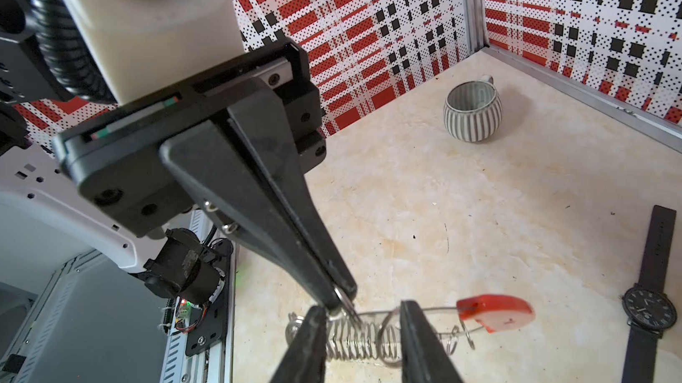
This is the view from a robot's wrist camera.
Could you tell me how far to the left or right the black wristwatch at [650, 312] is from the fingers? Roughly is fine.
12 in to the right, roughly.
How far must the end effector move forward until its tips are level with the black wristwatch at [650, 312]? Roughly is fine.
5 in from the fingertips.
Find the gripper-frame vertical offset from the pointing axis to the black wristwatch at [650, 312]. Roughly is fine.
The gripper should go 7 in down.
